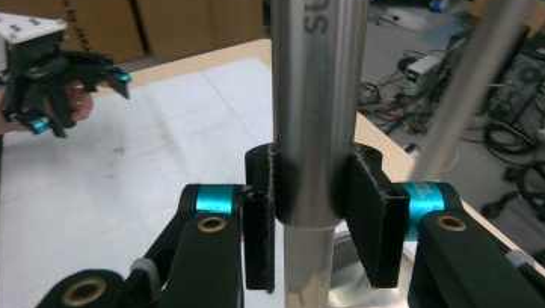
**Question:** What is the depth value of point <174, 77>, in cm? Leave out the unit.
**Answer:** 69.1

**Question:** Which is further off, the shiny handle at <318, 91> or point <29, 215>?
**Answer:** point <29, 215>

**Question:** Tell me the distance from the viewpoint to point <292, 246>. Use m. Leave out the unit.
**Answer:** 0.106

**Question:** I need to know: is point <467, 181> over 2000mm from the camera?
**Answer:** Nope.

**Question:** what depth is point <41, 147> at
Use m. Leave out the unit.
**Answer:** 0.545

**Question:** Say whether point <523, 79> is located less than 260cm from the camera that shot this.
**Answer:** Yep.

